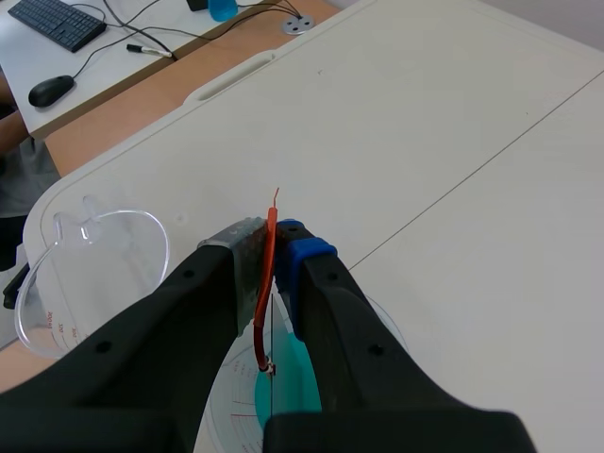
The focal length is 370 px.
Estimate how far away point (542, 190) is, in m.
0.29
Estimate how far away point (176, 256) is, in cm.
31.2
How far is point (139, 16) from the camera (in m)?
0.94
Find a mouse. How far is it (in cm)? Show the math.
Position in the image: (52, 92)
Edges: (31, 104), (69, 75)
Size in pixels = sqrt((69 - 31)^2 + (104 - 75)^2) = 48 px
Real size: about 10.2 cm
Depth = focal length * real size / size in pixels = 370 * 10.2 / 48 = 78.6 cm
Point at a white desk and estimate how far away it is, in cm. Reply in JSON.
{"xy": [105, 65], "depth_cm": 85.3}
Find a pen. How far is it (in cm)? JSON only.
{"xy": [150, 50], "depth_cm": 84.7}
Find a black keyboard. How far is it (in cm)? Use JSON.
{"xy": [58, 25], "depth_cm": 96.5}
